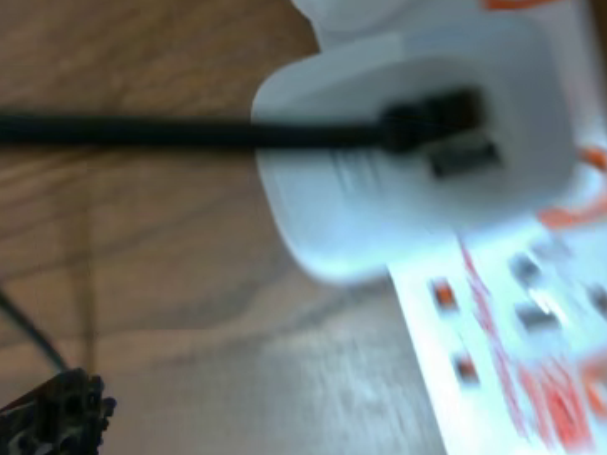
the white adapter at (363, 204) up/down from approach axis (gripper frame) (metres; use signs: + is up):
0.024
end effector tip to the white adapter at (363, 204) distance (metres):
0.038
